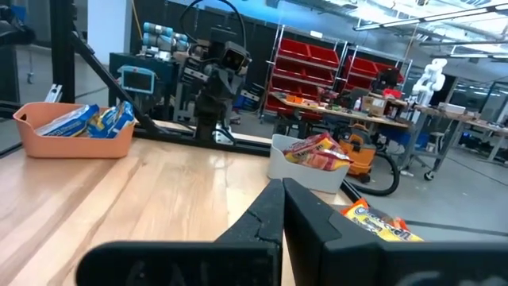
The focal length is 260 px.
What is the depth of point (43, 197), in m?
0.392
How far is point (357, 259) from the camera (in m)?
0.042
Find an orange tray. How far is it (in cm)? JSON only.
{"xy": [37, 114], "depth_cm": 53.8}
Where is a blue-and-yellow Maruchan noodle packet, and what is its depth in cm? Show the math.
Location: (67, 126)
Edge pixels: (49, 135), (98, 111)
Size in the image = sqrt((98 - 49)^2 + (135 - 111)^2) = 55 px
True size: about 10.7 cm
Depth = focal length * true size / size in the image = 260 * 10.7 / 55 = 50.6 cm
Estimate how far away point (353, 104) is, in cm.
355.1
